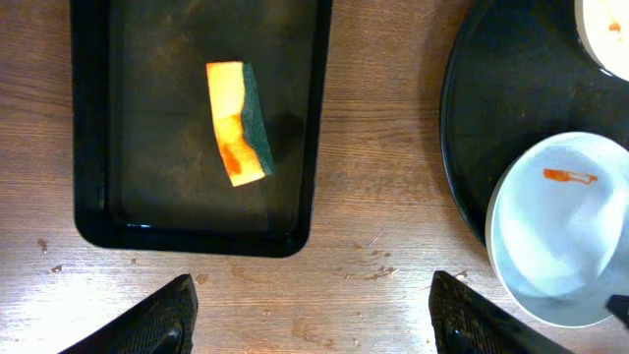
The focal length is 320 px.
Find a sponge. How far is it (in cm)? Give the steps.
Position in the image: (237, 111)
Edges: (225, 62), (251, 181)
Apparent size = sqrt((251 - 225)**2 + (181 - 62)**2) = 122 px
Real size ~ 8.9 cm
Depth = focal length * real size / apparent size = 320 * 8.9 / 122 = 23.3 cm
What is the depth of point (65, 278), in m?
0.294
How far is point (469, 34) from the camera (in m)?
0.292
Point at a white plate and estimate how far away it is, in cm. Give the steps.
Position in the image: (557, 215)
Edges: (557, 136), (557, 324)
Apparent size = 324 - 136 = 188 px
Real size ~ 18.4 cm
Depth = focal length * real size / apparent size = 320 * 18.4 / 188 = 31.3 cm
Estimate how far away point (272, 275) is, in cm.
31.5
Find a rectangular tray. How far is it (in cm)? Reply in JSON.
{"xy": [158, 201], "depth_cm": 29.0}
